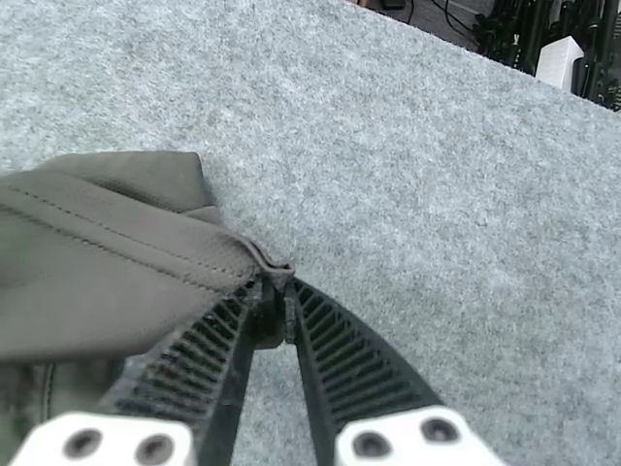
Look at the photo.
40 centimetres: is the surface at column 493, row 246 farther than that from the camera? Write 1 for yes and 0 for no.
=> 0
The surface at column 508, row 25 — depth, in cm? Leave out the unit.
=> 100.5
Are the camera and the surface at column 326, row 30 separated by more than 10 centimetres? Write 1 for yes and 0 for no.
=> 1
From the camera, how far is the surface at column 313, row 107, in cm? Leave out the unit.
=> 21.3
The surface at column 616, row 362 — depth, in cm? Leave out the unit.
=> 18.3
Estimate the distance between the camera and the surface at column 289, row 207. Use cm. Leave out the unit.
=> 19.8
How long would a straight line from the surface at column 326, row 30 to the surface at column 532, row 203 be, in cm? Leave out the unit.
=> 13.0
